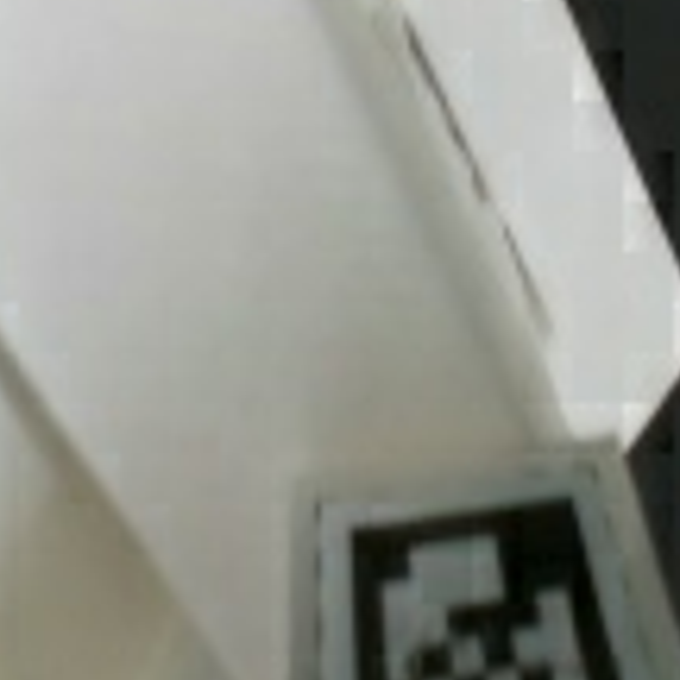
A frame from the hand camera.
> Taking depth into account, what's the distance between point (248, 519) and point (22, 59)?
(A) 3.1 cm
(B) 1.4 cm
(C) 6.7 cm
(A) 3.1 cm
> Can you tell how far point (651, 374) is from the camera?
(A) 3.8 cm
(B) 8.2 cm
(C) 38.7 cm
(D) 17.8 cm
(D) 17.8 cm
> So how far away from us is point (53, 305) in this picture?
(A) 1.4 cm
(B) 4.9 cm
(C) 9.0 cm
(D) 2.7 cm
(C) 9.0 cm
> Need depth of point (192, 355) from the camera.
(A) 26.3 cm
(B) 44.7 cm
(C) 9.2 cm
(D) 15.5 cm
(C) 9.2 cm
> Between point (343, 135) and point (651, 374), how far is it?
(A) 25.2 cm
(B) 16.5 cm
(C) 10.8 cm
(C) 10.8 cm
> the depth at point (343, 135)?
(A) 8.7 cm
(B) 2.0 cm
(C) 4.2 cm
(A) 8.7 cm
